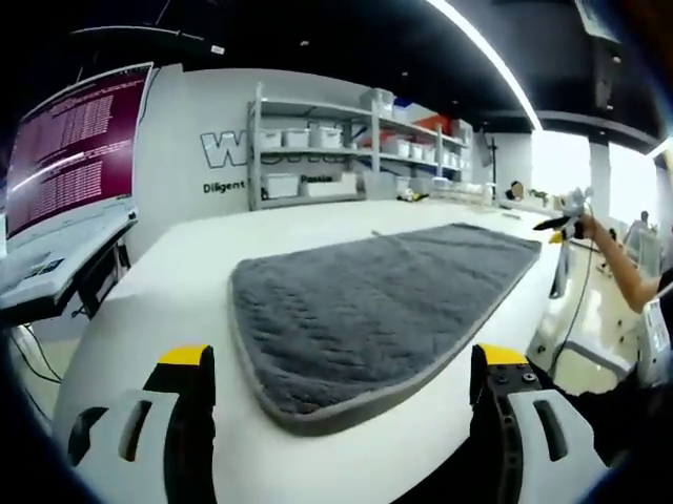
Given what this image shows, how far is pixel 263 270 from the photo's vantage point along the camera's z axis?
0.349 m

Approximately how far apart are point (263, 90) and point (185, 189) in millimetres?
1601

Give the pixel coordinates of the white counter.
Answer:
(158, 315)

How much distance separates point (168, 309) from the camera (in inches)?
8.93

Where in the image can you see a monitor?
[74,147]

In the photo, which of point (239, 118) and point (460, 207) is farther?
point (239, 118)

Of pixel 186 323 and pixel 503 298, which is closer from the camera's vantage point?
pixel 186 323

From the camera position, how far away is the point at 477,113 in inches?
148.49

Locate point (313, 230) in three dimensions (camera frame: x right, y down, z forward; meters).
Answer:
(-0.078, -0.058, 0.633)

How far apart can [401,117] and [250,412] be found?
3.580 meters

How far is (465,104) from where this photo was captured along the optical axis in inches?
136.85

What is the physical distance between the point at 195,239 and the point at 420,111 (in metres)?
4.790

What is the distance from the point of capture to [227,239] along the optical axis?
1.832ft

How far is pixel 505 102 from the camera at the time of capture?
9.589 feet

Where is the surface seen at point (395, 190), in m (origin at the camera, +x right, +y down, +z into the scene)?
(0.725, -0.800, 2.824)

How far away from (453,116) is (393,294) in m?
5.640

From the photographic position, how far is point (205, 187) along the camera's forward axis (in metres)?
2.215

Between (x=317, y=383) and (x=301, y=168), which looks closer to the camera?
(x=317, y=383)

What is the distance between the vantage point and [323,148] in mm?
2301
